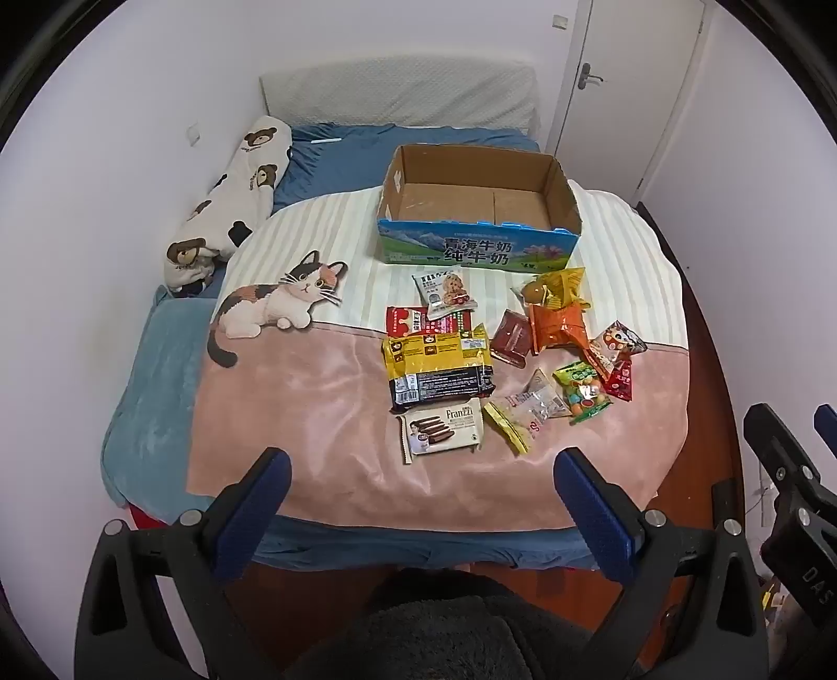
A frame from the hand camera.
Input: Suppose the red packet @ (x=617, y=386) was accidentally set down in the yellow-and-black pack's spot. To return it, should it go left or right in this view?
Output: right
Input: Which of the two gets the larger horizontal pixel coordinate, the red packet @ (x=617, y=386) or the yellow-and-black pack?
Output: the red packet
